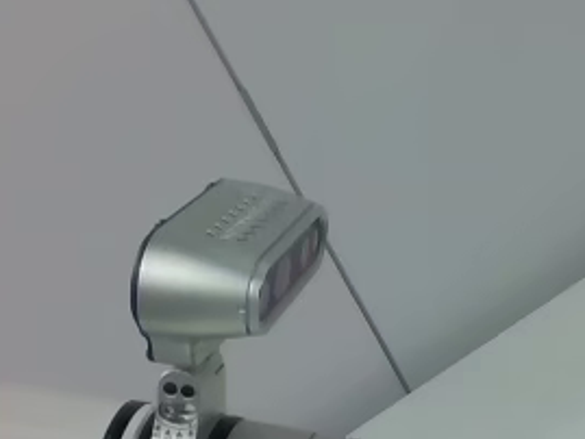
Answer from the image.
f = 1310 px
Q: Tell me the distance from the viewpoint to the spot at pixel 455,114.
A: 91 cm
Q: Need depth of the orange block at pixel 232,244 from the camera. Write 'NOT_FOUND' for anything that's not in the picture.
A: NOT_FOUND
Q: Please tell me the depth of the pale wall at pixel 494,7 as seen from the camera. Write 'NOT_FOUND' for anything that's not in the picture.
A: 91 cm
